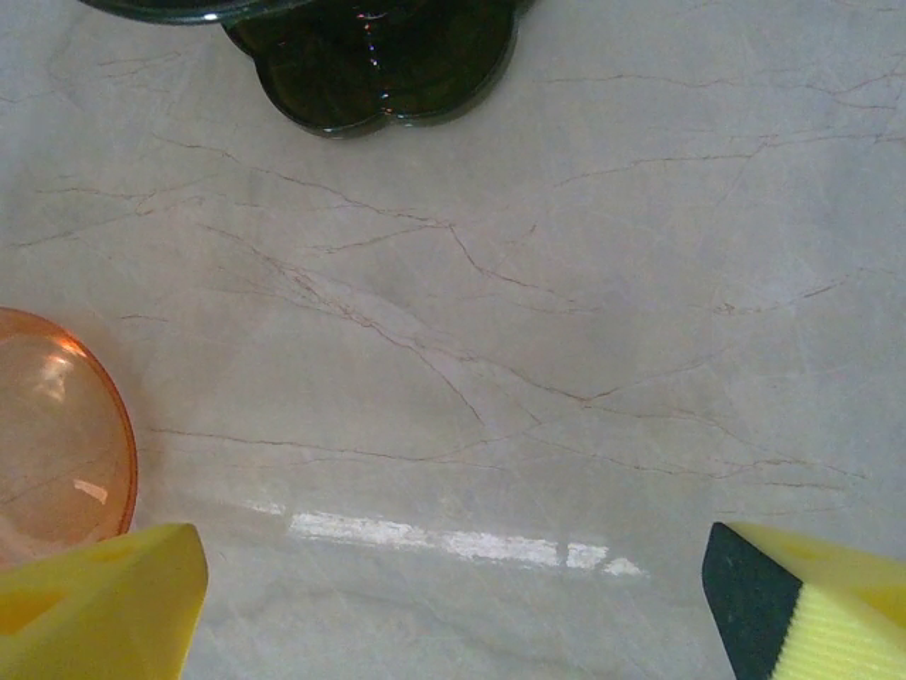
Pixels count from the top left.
Q1. Which way should you move, and how far in each direction, so you point directly at the dark green dripper located at (377, 55)? Tell me briefly.
A1. Shift it 0.021 m left and 0.076 m up.

Q2. Forward distance along the tool axis, fingertips to the dark green dripper located at (377, 55)? Tell me briefly.
A2. Around 0.102 m forward.

